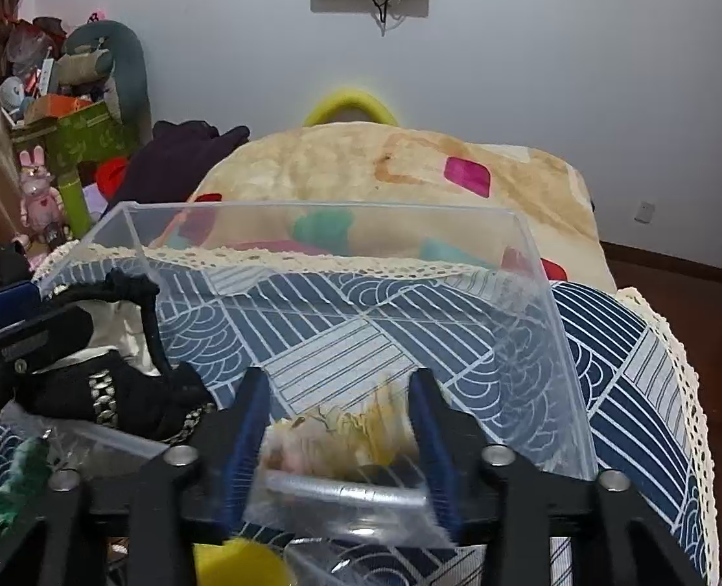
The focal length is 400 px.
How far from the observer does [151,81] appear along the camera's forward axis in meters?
1.39

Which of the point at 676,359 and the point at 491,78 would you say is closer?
the point at 676,359

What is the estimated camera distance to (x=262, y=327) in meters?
0.25

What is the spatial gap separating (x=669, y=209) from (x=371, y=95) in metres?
1.37

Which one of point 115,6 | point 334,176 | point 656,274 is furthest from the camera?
point 656,274

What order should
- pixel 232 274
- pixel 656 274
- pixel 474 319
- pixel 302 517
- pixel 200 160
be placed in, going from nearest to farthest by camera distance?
pixel 302 517 → pixel 474 319 → pixel 232 274 → pixel 200 160 → pixel 656 274

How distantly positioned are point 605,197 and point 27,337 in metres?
1.77

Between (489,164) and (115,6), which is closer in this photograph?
(489,164)

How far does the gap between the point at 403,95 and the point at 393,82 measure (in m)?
0.06

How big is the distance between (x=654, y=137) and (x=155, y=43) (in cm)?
207.6

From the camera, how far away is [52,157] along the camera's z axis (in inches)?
44.83

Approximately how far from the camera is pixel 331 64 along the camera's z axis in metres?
1.29

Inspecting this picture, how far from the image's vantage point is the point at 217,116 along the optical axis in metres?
1.48

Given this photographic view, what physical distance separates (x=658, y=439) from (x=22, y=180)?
1.24 meters

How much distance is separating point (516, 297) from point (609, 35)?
4.814 ft

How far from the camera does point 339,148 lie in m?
0.68

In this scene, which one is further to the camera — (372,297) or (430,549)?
(372,297)

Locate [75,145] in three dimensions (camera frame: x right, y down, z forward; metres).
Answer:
(-1.069, -0.556, 1.155)

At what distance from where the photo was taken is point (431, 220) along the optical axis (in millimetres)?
220

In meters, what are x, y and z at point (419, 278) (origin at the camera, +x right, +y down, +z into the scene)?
(0.038, -0.009, 0.262)

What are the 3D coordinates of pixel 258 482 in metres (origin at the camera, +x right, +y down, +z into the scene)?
(-0.029, 0.054, 0.103)

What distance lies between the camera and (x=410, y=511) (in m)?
0.10

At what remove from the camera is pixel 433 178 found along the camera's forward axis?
63.4 centimetres
